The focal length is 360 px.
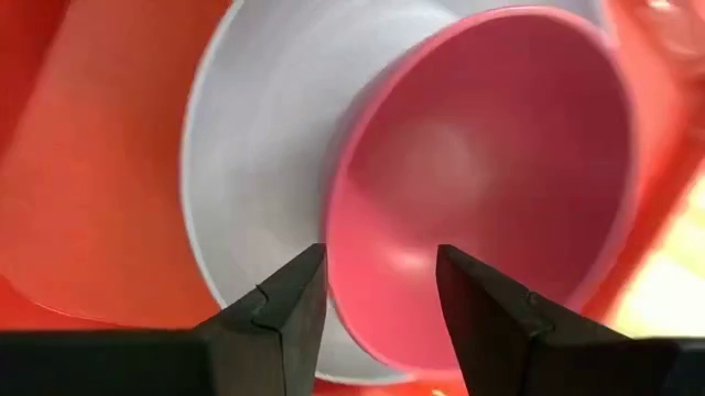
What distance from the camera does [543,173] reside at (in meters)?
0.186

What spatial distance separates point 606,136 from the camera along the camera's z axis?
16.5cm

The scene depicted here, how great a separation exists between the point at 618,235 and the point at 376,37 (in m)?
0.156

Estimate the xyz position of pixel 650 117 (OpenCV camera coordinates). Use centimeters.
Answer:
(24.6, -7.0, 29.4)

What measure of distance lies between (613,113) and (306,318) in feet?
0.533

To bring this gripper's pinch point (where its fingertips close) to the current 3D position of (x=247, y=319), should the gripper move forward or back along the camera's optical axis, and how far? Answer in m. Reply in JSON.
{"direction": "back", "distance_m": 0.047}

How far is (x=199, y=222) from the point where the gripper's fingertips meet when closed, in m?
0.090

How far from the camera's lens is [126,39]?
0.490 ft

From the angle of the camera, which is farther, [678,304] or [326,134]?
[678,304]

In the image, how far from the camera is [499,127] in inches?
7.18

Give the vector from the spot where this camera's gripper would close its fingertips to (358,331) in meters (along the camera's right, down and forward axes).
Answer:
(-0.009, 0.031, 0.026)

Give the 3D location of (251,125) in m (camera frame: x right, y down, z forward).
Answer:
(-0.050, -0.036, 0.172)

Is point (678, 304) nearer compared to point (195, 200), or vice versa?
point (195, 200)

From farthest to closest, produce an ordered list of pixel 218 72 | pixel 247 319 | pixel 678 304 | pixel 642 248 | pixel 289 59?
pixel 678 304 > pixel 642 248 > pixel 289 59 > pixel 218 72 > pixel 247 319

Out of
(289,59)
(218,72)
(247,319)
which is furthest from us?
(289,59)

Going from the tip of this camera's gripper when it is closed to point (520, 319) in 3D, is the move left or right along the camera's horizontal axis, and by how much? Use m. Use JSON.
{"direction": "right", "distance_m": 0.019}

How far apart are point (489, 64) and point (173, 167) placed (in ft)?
0.501

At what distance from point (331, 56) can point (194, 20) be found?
0.208 ft

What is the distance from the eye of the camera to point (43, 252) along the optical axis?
16.0cm

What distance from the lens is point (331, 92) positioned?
0.184 meters

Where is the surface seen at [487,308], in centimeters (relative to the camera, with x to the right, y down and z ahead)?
(2.7, 2.2, 7.3)

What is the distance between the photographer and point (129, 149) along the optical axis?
162mm

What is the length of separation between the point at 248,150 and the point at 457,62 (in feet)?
0.341

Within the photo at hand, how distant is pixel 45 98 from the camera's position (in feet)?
0.475

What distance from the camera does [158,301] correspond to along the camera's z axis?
0.187 meters

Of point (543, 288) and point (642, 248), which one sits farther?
point (642, 248)

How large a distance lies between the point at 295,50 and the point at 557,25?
4.36 inches
